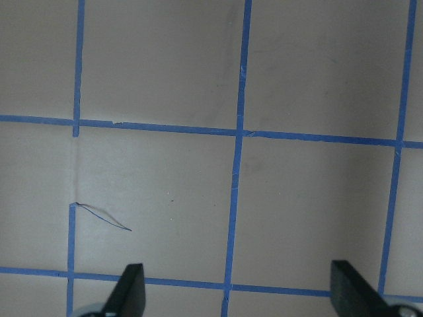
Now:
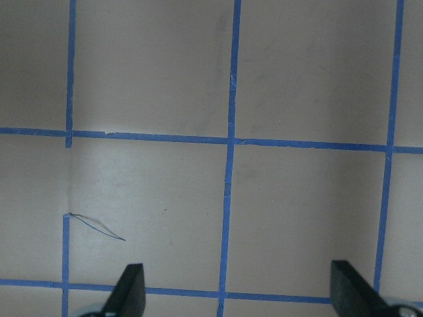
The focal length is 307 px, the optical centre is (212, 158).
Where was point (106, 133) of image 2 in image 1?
[113, 122]
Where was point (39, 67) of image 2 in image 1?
[47, 55]
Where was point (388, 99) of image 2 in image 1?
[398, 93]
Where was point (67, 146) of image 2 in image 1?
[74, 135]
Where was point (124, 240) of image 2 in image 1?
[130, 230]
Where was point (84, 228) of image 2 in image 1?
[91, 218]
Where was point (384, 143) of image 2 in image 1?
[394, 138]
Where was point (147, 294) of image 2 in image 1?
[152, 286]
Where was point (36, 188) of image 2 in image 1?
[43, 177]
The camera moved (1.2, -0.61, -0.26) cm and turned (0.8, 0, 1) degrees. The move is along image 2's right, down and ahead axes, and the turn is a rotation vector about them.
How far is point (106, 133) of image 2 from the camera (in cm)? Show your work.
Match in image 1: (113, 122)
Lens distortion: small
Without the rotation = (113, 122) rotated by (-0.8, 0, -1) degrees = (113, 128)
Shift in x = 113 − 106 = 7 px, too small to triangulate
Estimated depth ≈ 46.4 cm
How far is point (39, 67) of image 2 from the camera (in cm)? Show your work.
Match in image 1: (47, 55)
Lens distortion: small
Without the rotation = (47, 55) rotated by (-0.8, 0, -1) degrees = (46, 63)
Shift in x = 46 − 39 = 7 px, too small to triangulate
Estimated depth ≈ 45.8 cm
